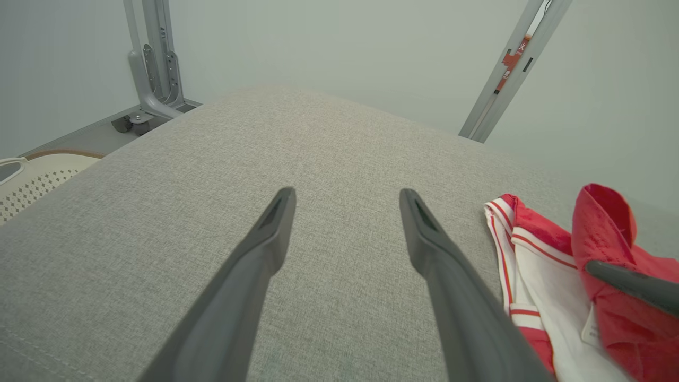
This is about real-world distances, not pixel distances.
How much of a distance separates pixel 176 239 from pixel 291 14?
2.373 ft

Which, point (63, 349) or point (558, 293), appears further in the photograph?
point (558, 293)

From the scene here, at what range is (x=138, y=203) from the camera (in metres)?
0.22

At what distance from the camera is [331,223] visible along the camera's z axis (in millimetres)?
240

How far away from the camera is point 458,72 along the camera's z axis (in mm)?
689

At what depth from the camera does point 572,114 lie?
0.66 metres

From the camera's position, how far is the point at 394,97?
769mm

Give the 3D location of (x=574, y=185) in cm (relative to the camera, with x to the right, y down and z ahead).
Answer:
(37.7, 0.5, 40.2)

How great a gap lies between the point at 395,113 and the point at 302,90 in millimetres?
388

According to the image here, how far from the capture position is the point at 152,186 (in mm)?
237

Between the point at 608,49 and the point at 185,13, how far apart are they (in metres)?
1.14

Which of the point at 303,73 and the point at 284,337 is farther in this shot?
the point at 303,73

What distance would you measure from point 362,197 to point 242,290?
212mm

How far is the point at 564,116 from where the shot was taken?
2.198 feet

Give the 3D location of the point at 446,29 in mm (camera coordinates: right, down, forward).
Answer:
(272, -386, 642)

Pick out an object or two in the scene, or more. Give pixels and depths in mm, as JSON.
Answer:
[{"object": "wall", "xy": [344, 47], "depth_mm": 726}]

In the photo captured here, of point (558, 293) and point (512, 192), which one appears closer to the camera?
point (558, 293)

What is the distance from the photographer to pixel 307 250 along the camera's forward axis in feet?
0.71
